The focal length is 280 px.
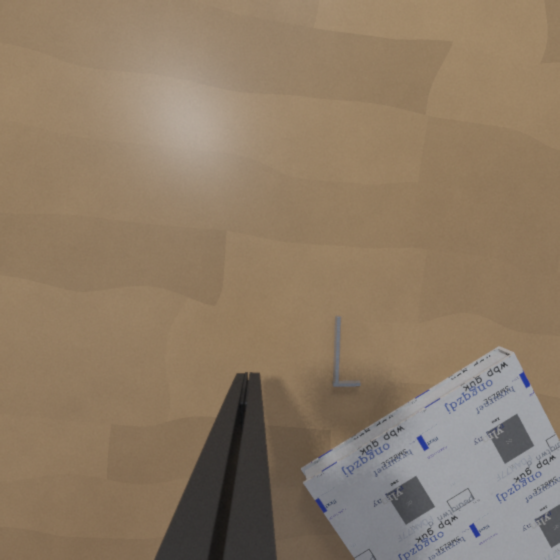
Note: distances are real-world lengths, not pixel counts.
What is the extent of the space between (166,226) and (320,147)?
0.094 metres

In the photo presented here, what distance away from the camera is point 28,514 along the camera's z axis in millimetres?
162

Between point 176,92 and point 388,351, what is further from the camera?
point 388,351

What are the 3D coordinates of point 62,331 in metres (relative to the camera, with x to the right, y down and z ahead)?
(-0.120, 0.028, 0.152)

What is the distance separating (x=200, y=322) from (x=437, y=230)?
0.145 m

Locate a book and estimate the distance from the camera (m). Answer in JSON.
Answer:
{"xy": [449, 473], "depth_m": 0.164}

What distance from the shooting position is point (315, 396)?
165 millimetres

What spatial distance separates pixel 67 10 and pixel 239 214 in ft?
0.418

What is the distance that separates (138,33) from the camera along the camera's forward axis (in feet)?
0.454

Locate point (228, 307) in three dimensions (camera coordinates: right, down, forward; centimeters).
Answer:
(-2.9, 1.6, 15.6)

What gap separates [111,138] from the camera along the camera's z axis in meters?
0.143

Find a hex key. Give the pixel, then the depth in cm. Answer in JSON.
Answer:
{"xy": [337, 358], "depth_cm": 16.0}

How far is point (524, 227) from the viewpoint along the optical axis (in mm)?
162

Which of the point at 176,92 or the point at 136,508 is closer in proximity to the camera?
the point at 176,92

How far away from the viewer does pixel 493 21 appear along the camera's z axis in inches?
5.85

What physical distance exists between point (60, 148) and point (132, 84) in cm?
4.9

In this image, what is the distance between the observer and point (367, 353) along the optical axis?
0.539 feet

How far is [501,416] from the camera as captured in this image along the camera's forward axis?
162 mm
